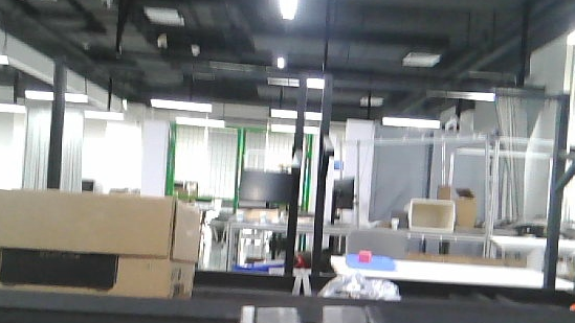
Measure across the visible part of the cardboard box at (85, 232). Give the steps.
Physical size: about 20.7 cm
Edge pixels: (82, 292), (88, 194)
Apparent size = sqrt((88 - 82)^2 + (292 - 194)^2) = 98 px
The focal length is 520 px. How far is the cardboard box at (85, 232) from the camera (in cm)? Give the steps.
Depth = focal length * physical size / apparent size = 520 * 20.7 / 98 = 109.8 cm
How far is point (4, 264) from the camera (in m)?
1.076
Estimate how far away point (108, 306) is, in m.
1.069
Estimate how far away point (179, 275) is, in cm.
118.0
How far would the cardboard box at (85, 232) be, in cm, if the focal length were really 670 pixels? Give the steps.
Depth = focal length * physical size / apparent size = 670 * 20.7 / 98 = 141.5 cm
